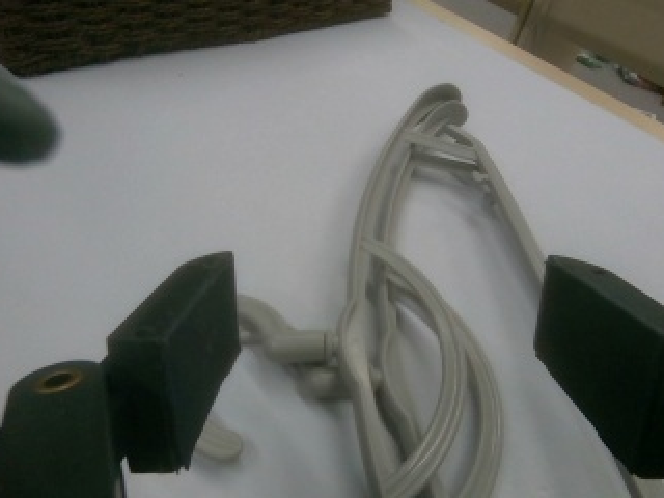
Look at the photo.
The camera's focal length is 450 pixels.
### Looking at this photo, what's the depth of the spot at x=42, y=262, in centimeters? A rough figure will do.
roughly 21cm

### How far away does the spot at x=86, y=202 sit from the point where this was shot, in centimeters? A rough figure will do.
roughly 24cm

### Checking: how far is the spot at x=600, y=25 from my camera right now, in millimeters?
roughly 1442mm

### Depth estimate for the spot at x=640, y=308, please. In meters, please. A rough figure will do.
roughly 0.08m

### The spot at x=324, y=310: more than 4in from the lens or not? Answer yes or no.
yes

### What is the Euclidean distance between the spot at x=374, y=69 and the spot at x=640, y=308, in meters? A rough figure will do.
roughly 0.37m

